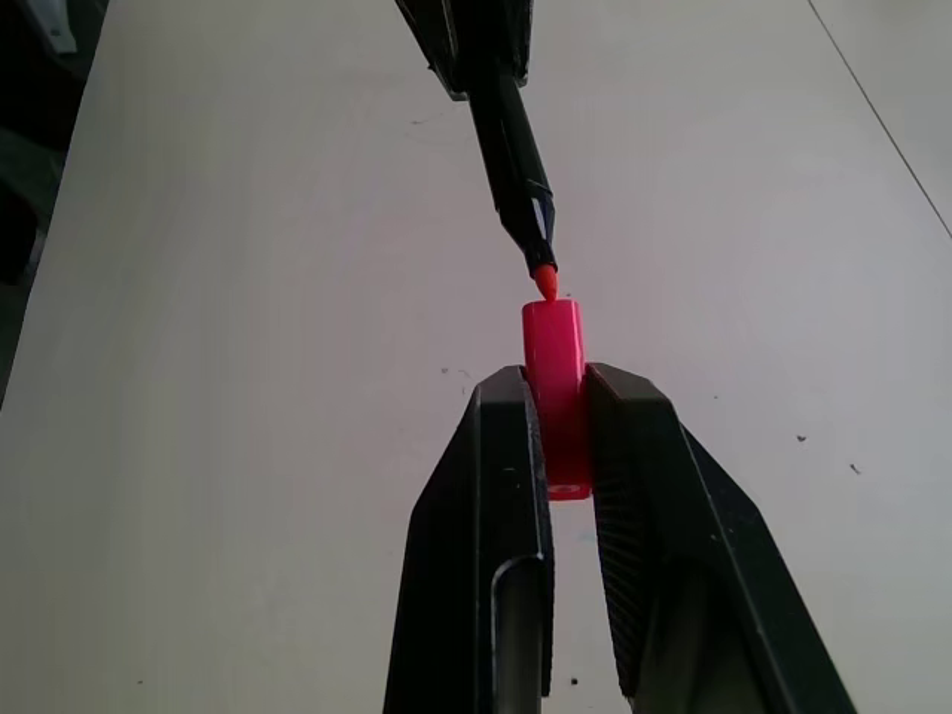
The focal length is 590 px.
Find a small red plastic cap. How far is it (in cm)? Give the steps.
Position in the image: (551, 323)
Edge pixels: (550, 300), (565, 499)
Size in the image = sqrt((565 - 550)**2 + (499 - 300)**2) = 200 px
Real size ~ 3.3 cm
Distance from the camera = focal length * real size / size in the image = 590 * 3.3 / 200 = 9.7 cm
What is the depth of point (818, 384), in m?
0.221
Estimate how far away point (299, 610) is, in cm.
16.4
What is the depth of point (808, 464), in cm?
20.4
